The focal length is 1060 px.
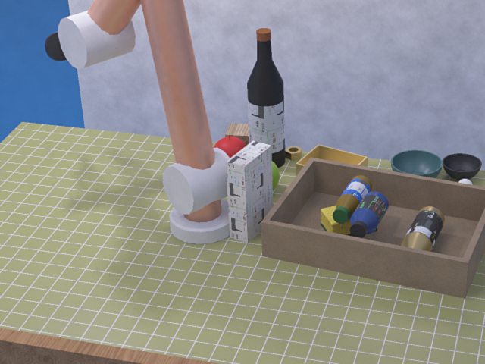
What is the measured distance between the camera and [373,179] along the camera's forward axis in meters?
2.08

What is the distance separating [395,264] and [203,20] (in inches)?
39.21

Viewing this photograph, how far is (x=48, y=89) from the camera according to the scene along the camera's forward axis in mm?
4177

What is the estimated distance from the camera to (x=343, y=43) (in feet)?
8.29

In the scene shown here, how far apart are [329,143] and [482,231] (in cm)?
84.1

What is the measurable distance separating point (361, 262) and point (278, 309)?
176 mm

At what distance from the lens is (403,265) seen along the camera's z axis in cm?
184.7

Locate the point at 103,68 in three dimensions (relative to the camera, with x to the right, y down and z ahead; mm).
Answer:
(-363, -296, 2758)

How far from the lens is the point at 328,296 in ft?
6.07

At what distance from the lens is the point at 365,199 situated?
77.12 inches

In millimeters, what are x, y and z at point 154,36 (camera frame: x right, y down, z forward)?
(-158, -260, 1886)

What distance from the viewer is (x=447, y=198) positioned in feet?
6.68

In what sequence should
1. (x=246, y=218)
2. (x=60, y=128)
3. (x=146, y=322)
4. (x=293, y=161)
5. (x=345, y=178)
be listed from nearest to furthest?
(x=146, y=322) → (x=246, y=218) → (x=345, y=178) → (x=293, y=161) → (x=60, y=128)

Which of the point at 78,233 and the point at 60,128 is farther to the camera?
the point at 60,128

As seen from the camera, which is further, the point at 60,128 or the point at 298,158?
the point at 60,128

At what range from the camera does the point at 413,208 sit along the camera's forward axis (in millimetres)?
2079

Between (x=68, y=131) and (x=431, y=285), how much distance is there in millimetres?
990
